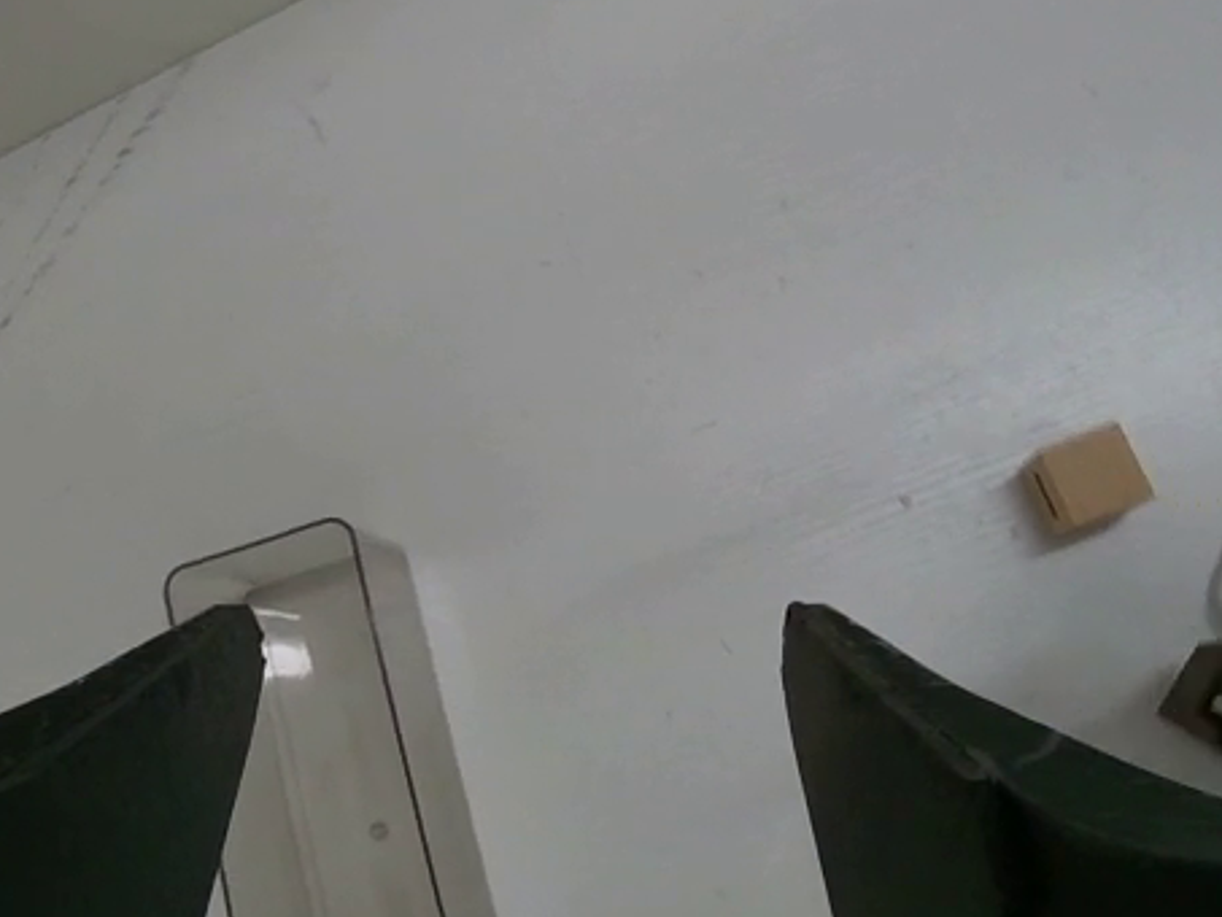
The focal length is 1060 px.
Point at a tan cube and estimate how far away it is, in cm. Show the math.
Pixel: (1083, 481)
Edge pixels: (1065, 440), (1106, 522)
Apparent size = √((1106 - 1065)² + (522 - 440)²) = 92 px
Real size ≈ 3.2 cm
Distance from the camera = focal length · real size / apparent size = 1060 · 3.2 / 92 = 36.9 cm
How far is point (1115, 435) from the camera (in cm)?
36.7
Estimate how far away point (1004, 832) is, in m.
0.076
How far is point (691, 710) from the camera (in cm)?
40.8
